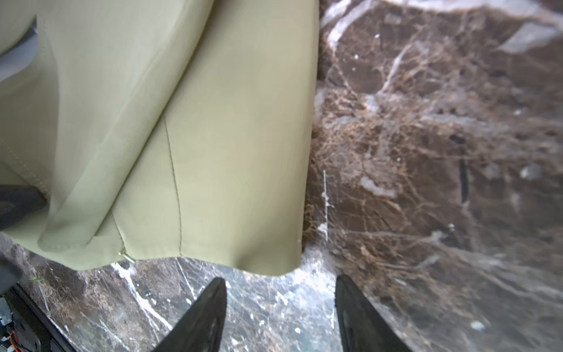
From the camera's point of view, which is nearer: point (262, 290) or point (364, 261)?

point (364, 261)

what depth is point (59, 80) at
I need it in cm. Roughly is fine.

14 centimeters

what is the distance from camera to point (89, 183) minus the distance to point (371, 115)
I need it in cm. Roughly is fine.

3 centimeters

Find the depth of point (353, 186). I need it in cm. Roughly is fine.

9 centimeters

camera to point (509, 219) distance pls
I need it in cm. Roughly is fine.

8 centimeters

If you stretched a string from point (364, 261) straight to point (89, 183), how long would it be (cm)? Roughly is fine.

16 centimeters

